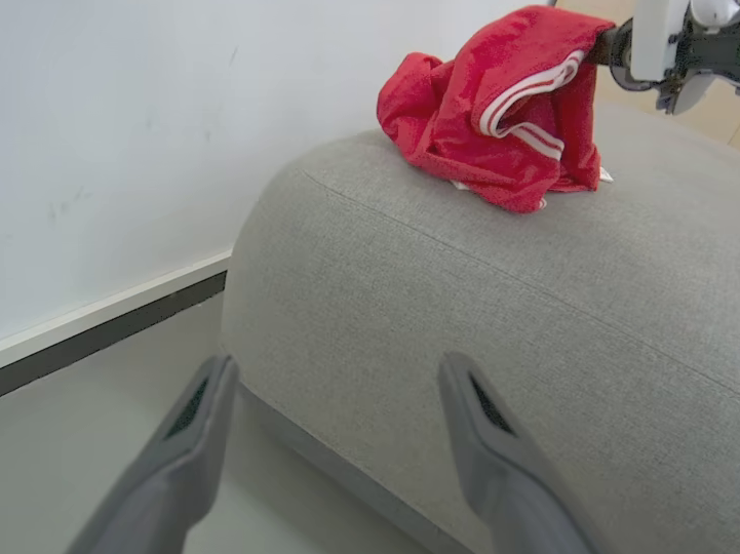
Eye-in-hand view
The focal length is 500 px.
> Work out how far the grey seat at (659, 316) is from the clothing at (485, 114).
0.176 m.
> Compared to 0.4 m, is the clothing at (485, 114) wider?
Nope.
